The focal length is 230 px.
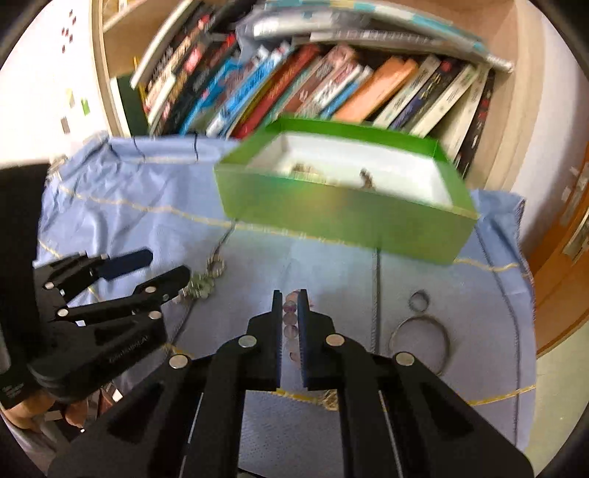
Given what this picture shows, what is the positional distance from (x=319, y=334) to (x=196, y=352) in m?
0.13

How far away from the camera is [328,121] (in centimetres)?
33.2

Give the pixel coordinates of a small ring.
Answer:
(419, 301)

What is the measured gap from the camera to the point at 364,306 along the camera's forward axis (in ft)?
0.62

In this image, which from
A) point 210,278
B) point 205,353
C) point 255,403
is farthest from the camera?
point 210,278

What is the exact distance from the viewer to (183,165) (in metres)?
0.39

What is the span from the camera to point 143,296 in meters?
0.11

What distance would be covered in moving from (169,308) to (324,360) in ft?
0.57

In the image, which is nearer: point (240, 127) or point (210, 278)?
point (210, 278)

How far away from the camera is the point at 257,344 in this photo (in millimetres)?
78

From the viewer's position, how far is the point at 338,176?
336 mm

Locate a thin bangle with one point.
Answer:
(420, 342)

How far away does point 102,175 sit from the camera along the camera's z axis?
1.256ft

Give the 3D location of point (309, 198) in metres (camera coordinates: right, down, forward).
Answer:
(0.017, -0.039, 0.210)

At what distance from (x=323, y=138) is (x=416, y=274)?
0.884ft

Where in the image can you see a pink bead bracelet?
[290,325]

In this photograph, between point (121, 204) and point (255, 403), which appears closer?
point (255, 403)

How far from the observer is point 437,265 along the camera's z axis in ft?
0.69

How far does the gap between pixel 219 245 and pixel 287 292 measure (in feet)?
0.32

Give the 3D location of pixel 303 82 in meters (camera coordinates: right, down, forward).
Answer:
(0.020, -0.254, 0.302)
